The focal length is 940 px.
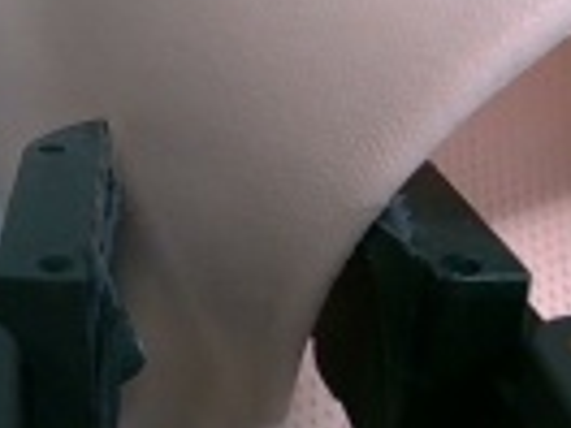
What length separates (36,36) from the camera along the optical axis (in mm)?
120

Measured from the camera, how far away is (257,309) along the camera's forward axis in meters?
0.091

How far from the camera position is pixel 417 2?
86 mm

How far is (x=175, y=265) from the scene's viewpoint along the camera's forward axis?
0.323 ft

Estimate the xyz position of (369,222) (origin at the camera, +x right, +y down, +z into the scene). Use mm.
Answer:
(7, 1, 87)

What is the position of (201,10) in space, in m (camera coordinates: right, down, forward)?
(-0.009, -0.021, 0.096)

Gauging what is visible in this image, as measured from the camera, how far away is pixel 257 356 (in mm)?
92

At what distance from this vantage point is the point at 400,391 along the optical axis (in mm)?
85

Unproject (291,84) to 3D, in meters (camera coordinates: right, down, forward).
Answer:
(0.000, -0.012, 0.090)

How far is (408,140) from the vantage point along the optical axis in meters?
0.084

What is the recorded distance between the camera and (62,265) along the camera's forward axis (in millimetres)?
77

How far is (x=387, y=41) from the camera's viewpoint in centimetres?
8.6

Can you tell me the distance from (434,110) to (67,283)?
3.4 centimetres
